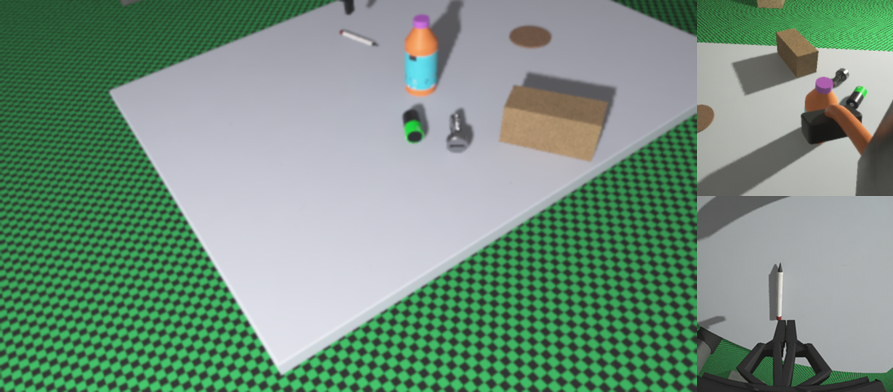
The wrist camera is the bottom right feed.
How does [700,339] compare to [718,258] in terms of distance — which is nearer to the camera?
[718,258]

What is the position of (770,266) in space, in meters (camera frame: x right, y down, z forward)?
(-0.041, -0.046, 0.198)

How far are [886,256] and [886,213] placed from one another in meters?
0.080

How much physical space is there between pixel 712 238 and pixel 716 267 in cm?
5.7

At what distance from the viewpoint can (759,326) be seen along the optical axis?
0.847 ft

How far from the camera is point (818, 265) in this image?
0.633 feet

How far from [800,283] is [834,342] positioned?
16.8 centimetres

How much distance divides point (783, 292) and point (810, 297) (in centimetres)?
4.8

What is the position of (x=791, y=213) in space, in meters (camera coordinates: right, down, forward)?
(-0.006, -0.122, 0.159)

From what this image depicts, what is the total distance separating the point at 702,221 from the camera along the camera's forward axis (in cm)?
16.2

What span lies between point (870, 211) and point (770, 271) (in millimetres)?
200

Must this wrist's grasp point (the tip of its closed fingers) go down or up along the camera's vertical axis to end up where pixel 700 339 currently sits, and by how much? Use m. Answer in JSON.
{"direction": "down", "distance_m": 0.103}

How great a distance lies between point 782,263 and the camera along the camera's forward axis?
19.5cm

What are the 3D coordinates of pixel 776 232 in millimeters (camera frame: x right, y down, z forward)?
(-29, -95, 173)

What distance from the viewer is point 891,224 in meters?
0.146

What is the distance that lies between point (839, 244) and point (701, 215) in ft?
0.865

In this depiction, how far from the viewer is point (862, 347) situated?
0.275 m

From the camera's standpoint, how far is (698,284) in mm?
223

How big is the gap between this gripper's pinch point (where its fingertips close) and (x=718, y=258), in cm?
17.7

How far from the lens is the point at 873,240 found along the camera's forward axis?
0.165 meters

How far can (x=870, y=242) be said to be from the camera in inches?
6.58
